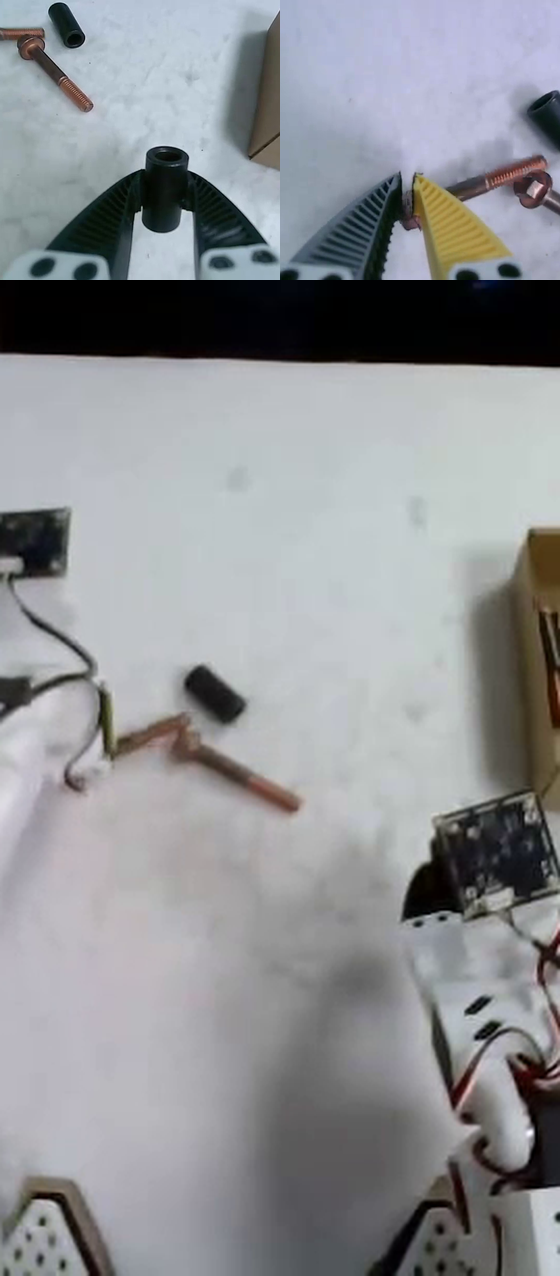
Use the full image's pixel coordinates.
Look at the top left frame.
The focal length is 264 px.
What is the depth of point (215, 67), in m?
0.230
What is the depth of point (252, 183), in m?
0.186
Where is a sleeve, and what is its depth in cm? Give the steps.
Location: (166, 201)
Opposite edges: (163, 146), (168, 231)
Apparent size = √((168 − 163)² + (231 − 146)²) = 85 px
Actual size ≈ 4.2 cm
Distance from the camera = focal length × actual size ÷ apparent size = 264 × 4.2 ÷ 85 = 13.0 cm
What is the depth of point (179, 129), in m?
0.198
